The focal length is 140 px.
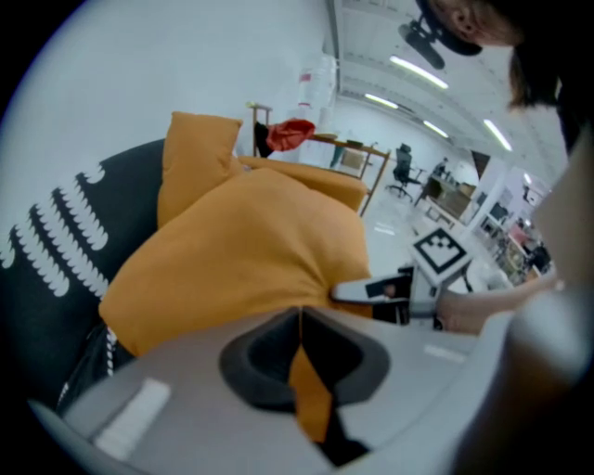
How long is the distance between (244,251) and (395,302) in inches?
7.88

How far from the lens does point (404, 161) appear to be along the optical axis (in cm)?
213.9

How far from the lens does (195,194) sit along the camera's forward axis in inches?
9.53

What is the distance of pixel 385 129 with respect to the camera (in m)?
3.462

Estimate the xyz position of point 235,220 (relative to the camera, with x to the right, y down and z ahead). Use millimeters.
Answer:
(-94, -26, 199)

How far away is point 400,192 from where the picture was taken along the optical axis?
2411 millimetres

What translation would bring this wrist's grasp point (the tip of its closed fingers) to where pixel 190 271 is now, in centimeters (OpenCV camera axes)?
(-13.3, -1.4, 2.7)

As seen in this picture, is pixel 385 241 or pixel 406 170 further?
pixel 406 170

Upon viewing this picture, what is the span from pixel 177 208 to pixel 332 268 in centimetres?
31.9

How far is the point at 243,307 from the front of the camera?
135 mm

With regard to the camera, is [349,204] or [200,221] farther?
[349,204]

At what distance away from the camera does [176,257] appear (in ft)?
0.456

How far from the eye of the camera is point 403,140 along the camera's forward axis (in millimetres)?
3366

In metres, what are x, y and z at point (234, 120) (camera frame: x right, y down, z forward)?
(-0.162, -0.301, 0.274)

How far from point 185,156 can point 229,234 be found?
22.6cm

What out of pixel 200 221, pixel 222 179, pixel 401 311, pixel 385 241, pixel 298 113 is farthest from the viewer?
pixel 385 241

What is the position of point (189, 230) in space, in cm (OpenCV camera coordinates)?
(-14.8, -1.0, 16.3)

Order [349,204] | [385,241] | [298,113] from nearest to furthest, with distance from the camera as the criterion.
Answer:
[349,204] < [298,113] < [385,241]

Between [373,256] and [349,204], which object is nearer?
[349,204]

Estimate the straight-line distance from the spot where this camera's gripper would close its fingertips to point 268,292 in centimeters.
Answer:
6.3

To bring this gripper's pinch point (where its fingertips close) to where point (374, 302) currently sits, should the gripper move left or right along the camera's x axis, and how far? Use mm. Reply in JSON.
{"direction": "right", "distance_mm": 86}

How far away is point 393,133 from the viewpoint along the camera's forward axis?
3414 mm

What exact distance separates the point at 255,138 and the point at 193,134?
36.4 centimetres

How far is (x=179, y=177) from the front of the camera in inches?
8.88

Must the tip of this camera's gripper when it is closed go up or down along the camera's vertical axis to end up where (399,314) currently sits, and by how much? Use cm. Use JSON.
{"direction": "down", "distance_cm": 4.9}

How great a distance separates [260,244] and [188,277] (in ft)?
0.324

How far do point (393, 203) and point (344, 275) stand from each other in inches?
91.90
